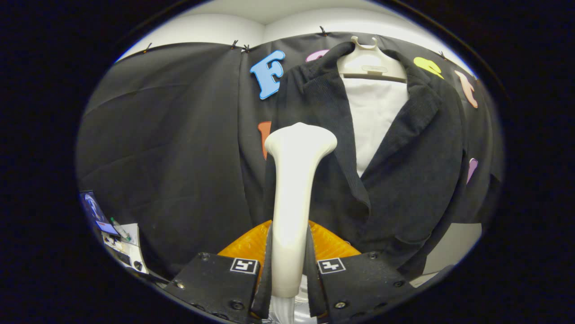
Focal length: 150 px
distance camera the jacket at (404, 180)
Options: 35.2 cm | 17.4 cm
17.4 cm

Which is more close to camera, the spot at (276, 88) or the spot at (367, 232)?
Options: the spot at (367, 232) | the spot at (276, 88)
the spot at (367, 232)

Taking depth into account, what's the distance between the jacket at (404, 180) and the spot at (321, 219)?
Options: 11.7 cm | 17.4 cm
17.4 cm

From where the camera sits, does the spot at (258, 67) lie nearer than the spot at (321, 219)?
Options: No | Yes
No

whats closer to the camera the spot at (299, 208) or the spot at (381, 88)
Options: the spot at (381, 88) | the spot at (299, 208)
the spot at (299, 208)

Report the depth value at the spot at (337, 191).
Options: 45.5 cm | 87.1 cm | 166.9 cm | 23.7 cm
23.7 cm

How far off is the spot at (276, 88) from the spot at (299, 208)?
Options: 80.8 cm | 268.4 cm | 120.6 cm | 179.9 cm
80.8 cm

